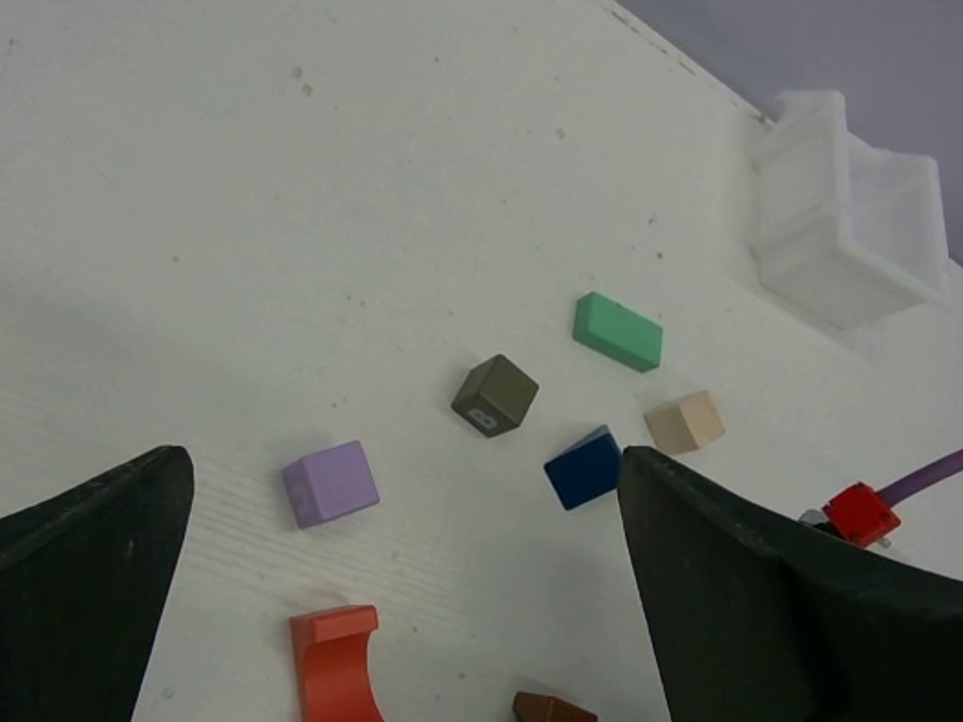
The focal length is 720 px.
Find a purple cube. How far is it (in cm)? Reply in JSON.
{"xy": [331, 481], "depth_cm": 30.7}
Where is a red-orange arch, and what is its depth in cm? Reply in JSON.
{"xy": [338, 686], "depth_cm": 30.1}
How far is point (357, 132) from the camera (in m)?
0.40
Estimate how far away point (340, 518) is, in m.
0.31
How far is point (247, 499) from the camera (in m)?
0.32
